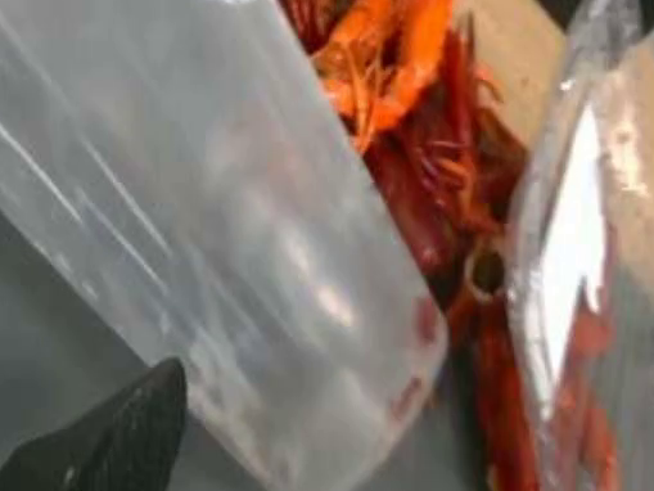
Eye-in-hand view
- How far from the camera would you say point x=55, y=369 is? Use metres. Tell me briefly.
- The camera sees point x=55, y=369 at a depth of 0.162 metres.
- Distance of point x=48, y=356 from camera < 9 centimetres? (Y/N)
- N
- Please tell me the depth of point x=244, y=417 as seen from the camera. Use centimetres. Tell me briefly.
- The z-distance from the camera to point x=244, y=417 is 13.9 centimetres.
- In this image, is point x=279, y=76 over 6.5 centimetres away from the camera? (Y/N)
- Y
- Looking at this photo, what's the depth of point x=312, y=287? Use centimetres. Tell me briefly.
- Relative to the camera, point x=312, y=287 sits at a depth of 13.4 centimetres.
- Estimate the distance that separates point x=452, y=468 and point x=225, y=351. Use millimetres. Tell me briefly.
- The real-world distance between point x=452, y=468 and point x=225, y=351 is approximately 113 millimetres.
